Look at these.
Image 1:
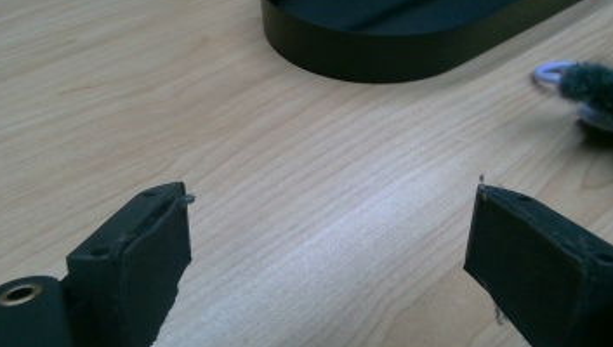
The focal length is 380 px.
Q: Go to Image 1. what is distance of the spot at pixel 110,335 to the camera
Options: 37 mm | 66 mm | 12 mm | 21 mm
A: 66 mm
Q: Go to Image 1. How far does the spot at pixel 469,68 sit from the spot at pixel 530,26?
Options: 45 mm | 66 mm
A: 66 mm
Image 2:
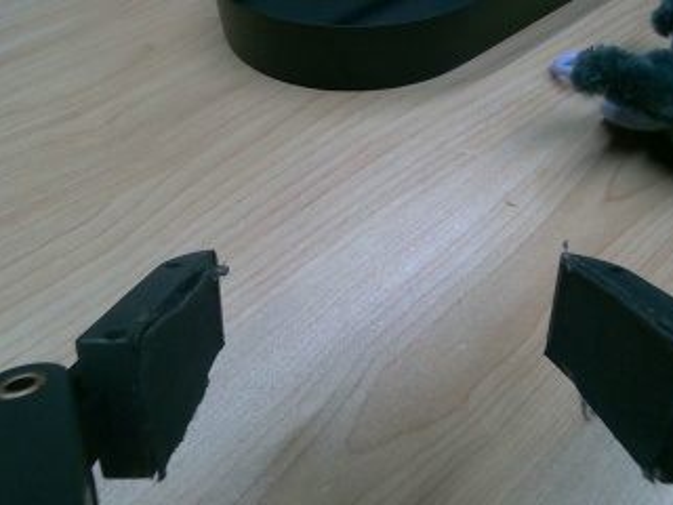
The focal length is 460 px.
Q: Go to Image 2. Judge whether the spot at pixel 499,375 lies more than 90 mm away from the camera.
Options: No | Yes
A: Yes
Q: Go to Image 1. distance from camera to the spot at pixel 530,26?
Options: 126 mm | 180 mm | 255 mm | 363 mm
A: 255 mm
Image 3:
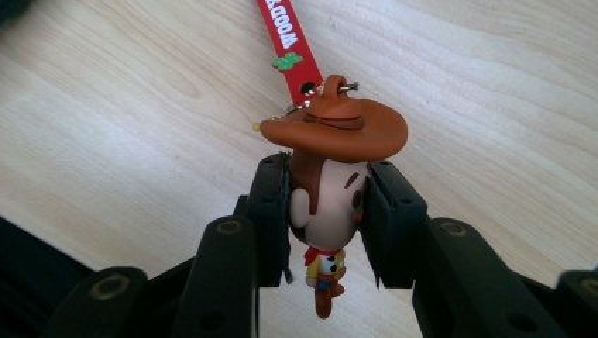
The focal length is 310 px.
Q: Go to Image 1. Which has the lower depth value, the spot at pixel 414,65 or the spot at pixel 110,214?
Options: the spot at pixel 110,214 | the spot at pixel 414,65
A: the spot at pixel 110,214
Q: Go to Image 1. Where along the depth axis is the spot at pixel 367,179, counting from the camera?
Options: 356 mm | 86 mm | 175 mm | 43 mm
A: 175 mm
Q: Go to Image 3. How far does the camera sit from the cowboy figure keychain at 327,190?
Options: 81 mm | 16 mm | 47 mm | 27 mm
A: 81 mm
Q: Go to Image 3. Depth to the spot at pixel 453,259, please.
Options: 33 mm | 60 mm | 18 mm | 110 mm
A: 60 mm
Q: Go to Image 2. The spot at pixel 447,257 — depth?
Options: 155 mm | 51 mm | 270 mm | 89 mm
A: 155 mm
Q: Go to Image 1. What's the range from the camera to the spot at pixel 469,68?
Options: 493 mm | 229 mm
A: 229 mm
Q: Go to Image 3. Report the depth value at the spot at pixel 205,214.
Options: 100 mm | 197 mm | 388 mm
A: 197 mm
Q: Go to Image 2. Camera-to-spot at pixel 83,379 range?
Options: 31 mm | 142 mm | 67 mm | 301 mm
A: 67 mm
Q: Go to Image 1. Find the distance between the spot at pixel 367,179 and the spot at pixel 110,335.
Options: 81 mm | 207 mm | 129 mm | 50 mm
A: 129 mm
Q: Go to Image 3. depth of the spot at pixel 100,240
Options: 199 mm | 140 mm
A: 199 mm
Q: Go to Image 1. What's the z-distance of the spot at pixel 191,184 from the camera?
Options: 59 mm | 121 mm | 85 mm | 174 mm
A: 174 mm
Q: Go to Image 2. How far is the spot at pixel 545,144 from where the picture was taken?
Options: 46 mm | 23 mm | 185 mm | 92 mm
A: 185 mm
